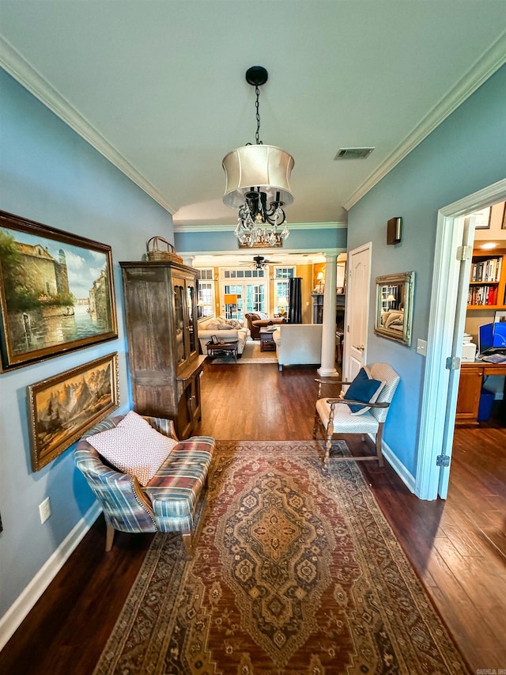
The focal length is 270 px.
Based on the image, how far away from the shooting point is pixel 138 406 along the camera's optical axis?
2.66 m

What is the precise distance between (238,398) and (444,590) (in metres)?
3.16

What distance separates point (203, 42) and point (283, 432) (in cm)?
327

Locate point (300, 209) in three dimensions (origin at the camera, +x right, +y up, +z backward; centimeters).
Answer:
(69, 186, -396)

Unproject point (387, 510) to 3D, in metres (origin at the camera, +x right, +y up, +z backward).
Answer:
(1.02, -1.32, -2.09)

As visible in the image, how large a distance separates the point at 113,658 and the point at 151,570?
0.42 meters

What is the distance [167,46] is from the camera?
1.35 metres

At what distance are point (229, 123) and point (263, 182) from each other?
3.30 ft

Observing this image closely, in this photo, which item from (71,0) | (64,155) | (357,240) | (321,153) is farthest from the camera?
(357,240)

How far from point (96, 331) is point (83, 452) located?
86 cm

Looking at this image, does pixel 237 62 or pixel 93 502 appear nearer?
pixel 237 62

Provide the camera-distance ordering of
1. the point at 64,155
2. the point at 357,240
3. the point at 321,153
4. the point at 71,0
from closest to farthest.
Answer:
1. the point at 71,0
2. the point at 64,155
3. the point at 321,153
4. the point at 357,240

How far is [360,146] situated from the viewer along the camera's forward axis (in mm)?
2303

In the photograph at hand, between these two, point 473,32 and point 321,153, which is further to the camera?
point 321,153

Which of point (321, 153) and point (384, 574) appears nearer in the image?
point (384, 574)

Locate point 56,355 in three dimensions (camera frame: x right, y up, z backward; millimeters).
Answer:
(-1175, -109, -1634)

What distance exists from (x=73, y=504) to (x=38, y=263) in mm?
1555

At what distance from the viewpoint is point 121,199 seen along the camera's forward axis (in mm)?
2486

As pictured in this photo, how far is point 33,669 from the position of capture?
1.22 m

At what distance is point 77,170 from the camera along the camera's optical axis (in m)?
1.88

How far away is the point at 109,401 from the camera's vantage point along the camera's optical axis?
86.8 inches

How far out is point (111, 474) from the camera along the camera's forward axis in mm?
1561

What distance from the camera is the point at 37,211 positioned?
1.53m
